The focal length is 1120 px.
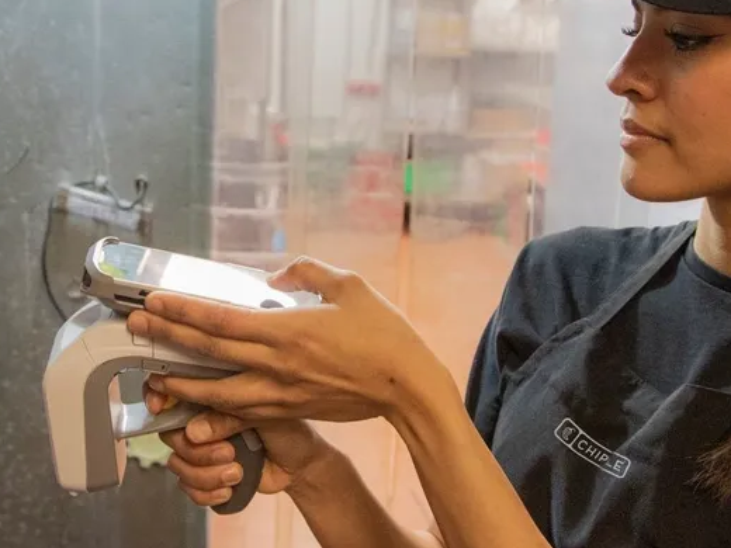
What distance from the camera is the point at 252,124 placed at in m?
1.62

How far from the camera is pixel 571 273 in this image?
107 cm

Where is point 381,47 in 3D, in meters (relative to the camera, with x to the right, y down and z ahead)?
(0.02, -0.32, 1.62)

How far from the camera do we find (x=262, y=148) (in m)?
1.63

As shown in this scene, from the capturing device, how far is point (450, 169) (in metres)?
1.67

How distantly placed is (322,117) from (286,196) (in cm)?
13

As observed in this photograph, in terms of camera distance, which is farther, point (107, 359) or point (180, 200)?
point (180, 200)

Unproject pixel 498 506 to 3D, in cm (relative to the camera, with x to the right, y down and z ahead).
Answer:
(9, 16, 77)

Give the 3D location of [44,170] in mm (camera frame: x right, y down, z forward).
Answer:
(-461, -149, 1575)

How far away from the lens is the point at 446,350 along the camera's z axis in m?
1.72

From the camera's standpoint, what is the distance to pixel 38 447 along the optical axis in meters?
1.65

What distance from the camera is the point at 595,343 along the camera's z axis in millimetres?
992

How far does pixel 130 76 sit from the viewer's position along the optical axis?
156 cm

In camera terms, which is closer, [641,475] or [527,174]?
[641,475]

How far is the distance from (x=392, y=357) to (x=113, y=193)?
0.91m

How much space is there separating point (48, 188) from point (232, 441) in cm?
78

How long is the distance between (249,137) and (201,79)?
4.4 inches

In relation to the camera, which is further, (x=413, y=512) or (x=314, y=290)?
(x=413, y=512)

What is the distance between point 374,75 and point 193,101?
0.87 feet

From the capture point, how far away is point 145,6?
154cm

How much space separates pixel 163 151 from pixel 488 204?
0.49 m
